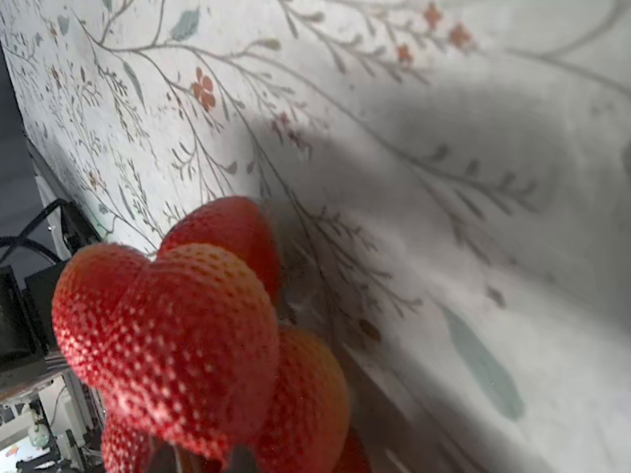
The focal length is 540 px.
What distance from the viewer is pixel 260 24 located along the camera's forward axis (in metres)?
0.142

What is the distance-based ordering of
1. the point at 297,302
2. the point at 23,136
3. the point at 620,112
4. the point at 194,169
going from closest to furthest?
the point at 620,112 < the point at 297,302 < the point at 194,169 < the point at 23,136

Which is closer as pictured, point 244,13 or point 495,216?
point 495,216

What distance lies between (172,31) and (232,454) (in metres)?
0.144

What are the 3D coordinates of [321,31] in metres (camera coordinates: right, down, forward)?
(0.000, -0.045, 0.125)

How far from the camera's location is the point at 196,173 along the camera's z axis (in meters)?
0.216

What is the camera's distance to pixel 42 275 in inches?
16.37

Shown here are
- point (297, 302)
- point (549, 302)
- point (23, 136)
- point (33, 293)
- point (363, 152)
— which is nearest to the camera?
point (549, 302)

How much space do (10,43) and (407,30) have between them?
1.718 ft

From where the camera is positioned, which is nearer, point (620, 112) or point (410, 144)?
point (620, 112)

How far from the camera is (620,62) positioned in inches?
3.23

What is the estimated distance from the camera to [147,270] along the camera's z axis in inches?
4.38

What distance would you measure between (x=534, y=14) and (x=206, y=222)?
9.8 cm

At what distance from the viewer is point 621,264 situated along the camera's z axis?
0.311 feet

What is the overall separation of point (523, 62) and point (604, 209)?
0.024 metres

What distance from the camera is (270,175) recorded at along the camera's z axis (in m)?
0.169

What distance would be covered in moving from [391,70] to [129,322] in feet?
0.235

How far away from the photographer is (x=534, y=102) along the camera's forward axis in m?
0.094

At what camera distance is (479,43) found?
9.6cm

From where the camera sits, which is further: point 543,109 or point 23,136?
point 23,136

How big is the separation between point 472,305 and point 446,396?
0.095 feet

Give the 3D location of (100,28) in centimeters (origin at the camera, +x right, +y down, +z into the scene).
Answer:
(-10.9, -9.9, 24.9)

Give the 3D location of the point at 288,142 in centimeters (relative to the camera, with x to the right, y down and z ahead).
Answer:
(-0.9, -2.6, 15.4)
